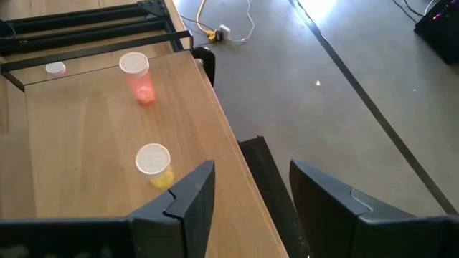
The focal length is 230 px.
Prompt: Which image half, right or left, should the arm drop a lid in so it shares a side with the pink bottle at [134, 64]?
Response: left

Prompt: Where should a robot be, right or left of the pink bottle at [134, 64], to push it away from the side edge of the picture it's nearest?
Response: left

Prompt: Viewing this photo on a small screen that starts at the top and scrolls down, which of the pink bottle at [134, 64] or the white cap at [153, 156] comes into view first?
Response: the pink bottle

